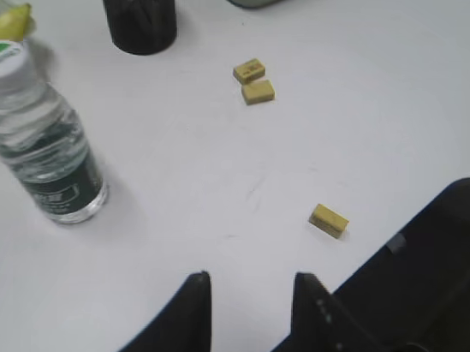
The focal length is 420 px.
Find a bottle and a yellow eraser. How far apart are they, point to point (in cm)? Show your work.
Bottle: at (39, 140), depth ~ 26.6 cm
Yellow eraser: at (323, 217), depth ~ 36.4 cm
Gap in the image plane ~ 20.4 cm
Depth gap = 36.4 - 26.6 = 9.8 cm
Total distance = sqrt(gap in the image plane**2 + depth gap**2) = sqrt(20.4**2 + 9.8**2) = 22.6 cm
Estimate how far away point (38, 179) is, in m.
0.287
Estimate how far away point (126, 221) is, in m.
0.369
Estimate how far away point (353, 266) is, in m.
0.363
